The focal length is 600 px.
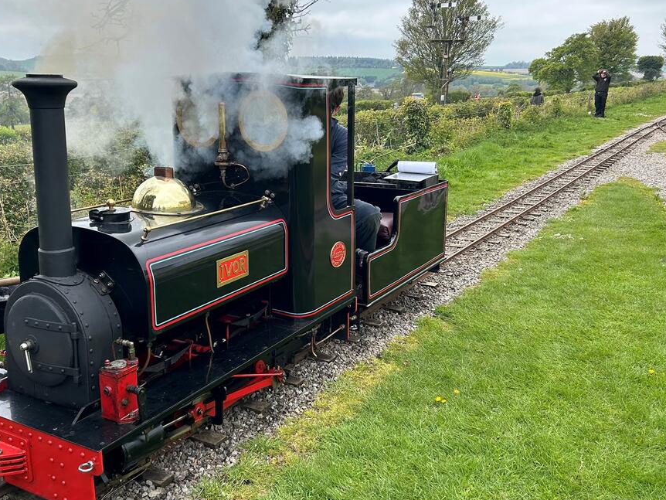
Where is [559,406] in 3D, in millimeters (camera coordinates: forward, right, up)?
(4870, 1751, -1212)

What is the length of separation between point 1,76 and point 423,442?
4.13m

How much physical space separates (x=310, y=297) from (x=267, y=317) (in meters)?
0.42

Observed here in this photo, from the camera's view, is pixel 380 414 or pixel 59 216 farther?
pixel 380 414

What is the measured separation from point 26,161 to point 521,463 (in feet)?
23.2

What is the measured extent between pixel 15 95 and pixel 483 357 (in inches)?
243

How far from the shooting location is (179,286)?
3721mm

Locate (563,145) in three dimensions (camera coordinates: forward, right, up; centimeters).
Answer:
(2109, 777, 354)

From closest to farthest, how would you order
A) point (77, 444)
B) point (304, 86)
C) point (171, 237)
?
point (77, 444) < point (171, 237) < point (304, 86)

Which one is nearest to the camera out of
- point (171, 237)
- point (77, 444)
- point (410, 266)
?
point (77, 444)

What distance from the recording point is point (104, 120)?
198 inches

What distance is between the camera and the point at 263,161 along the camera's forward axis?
4.83 m

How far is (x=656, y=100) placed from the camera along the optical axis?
39.6 metres

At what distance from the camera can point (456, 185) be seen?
14422 mm

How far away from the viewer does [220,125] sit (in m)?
4.68

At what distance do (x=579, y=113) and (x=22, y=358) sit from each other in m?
30.8

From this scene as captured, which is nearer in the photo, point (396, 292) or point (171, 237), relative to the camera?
point (171, 237)

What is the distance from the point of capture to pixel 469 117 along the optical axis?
23219mm

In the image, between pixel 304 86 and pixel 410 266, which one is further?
pixel 410 266

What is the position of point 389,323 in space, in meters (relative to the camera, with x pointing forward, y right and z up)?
(6.61, 0.60, -0.79)

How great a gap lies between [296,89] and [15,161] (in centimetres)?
509

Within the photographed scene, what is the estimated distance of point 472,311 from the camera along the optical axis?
22.8 ft

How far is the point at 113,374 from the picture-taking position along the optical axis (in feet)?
10.8
